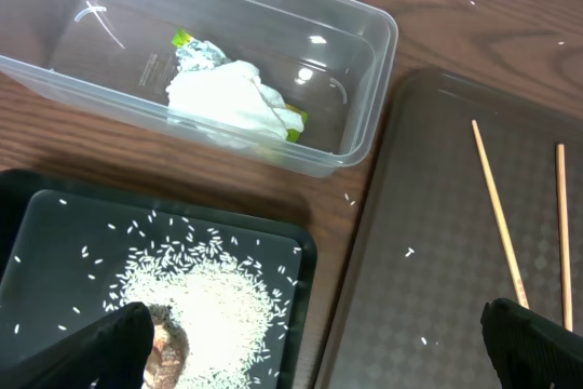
<question>Give the straight-line distance between the black tray near (43, 215) and the tool tip. A rough figure will do. Reply in plain English.</question>
<answer>The gap between the jaw tips and the black tray near (43, 215) is about 33 cm.</answer>
